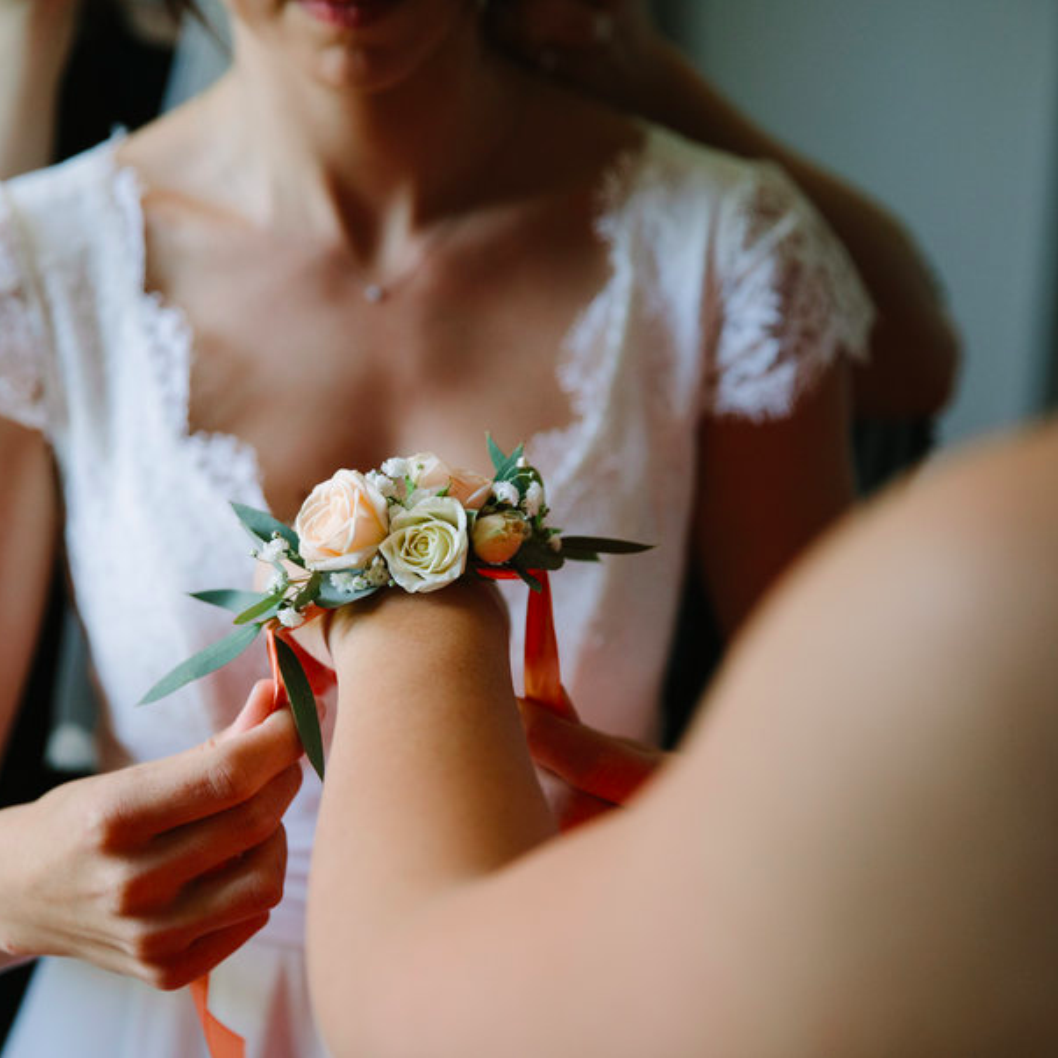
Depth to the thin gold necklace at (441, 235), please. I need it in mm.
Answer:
790
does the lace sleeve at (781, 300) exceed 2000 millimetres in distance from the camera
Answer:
No.
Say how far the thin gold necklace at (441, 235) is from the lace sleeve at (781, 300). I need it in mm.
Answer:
147
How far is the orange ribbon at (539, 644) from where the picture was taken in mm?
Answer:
613
